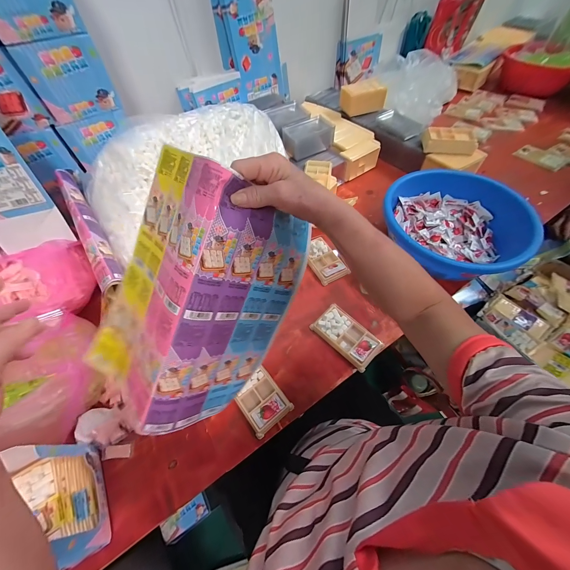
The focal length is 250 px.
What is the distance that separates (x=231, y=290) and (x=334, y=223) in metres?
0.15

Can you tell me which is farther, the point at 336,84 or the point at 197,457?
the point at 336,84

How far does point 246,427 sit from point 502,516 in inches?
15.07

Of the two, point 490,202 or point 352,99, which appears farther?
point 352,99

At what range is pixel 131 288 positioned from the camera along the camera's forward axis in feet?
1.20

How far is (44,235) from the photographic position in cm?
57.5

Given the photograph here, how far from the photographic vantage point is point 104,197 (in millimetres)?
576

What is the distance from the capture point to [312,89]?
112.8 centimetres

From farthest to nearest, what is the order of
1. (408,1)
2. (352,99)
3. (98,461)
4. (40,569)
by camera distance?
(408,1) > (352,99) > (98,461) > (40,569)

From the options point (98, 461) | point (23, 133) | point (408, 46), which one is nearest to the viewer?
point (98, 461)

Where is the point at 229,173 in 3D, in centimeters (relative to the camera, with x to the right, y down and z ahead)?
(-5.6, -11.2, 25.1)

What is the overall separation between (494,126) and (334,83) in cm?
63.7

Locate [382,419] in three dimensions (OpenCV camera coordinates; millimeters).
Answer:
(225, 313, 577)

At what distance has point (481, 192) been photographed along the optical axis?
0.62 metres

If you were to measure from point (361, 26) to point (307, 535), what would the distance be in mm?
1413

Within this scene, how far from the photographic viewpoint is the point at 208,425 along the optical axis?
45.7cm

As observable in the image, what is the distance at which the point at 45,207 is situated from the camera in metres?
0.55

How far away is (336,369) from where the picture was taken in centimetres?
50.6

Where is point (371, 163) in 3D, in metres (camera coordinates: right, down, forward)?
(0.288, -0.402, 0.827)

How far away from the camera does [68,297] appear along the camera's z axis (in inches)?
20.35

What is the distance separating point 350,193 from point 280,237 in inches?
21.74

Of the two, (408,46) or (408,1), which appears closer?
(408,1)

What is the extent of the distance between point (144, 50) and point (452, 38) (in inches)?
49.91
